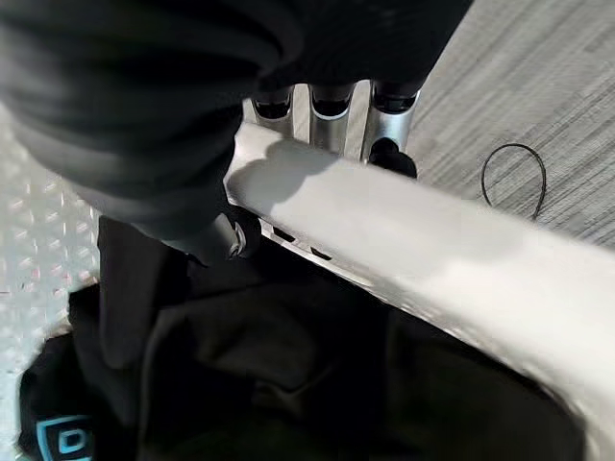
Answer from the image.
In this photo, does the point at column 345, row 175 lie less than 6 inches from the point the shot was taken from? Reply YES or NO. -> YES
What distance separates the point at column 280, row 110 from the point at column 430, row 43? Answer in a sentence. -> Measured point to point, the point at column 280, row 110 and the point at column 430, row 43 are 2.3 inches apart.
How far from the camera would you say the point at column 314, row 240 is? Answer in a sentence. -> The point at column 314, row 240 lies at roughly 3.5 inches from the camera.
Tell me how far into the scene the point at column 430, row 43 sits, measured from the camera. Answer in a sentence. -> In camera coordinates, the point at column 430, row 43 has a depth of 2.6 inches.
Between the point at column 280, row 110 and the point at column 555, row 190, which is further from where the shot was taken? Answer in a sentence. -> Of the pair the point at column 555, row 190 and the point at column 280, row 110, the one farther out is the point at column 555, row 190.
